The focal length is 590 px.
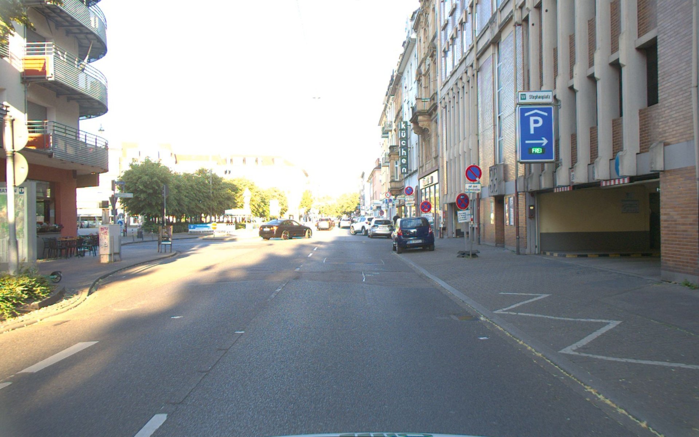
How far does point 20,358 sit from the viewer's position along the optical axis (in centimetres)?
698

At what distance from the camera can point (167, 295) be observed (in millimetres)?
12542

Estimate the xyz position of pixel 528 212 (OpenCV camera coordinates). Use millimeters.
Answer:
(6206, -80, 21043)

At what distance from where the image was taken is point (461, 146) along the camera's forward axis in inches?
1251

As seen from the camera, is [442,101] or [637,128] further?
[442,101]

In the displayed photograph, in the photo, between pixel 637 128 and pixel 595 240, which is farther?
pixel 595 240

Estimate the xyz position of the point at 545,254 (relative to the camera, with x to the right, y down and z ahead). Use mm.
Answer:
(6650, 1311, 20530)

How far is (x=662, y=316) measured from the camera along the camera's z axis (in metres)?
8.46

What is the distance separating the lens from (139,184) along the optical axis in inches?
2194

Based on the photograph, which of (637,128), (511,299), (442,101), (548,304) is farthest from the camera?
(442,101)

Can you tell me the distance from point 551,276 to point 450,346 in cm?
774

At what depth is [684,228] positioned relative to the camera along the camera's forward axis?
37.1 feet

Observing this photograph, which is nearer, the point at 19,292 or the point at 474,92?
the point at 19,292

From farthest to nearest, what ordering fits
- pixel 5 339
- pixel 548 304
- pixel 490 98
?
pixel 490 98
pixel 548 304
pixel 5 339

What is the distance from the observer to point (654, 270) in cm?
1367

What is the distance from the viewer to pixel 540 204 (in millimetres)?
21025

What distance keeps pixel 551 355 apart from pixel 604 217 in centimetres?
1606

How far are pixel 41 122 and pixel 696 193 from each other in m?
23.9

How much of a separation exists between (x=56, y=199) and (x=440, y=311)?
21.4m

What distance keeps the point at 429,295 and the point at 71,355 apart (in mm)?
7085

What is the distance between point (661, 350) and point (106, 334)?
7.21 m

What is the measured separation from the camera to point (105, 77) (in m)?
27.6

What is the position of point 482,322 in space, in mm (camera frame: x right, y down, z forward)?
(1985, 1599, 9154)
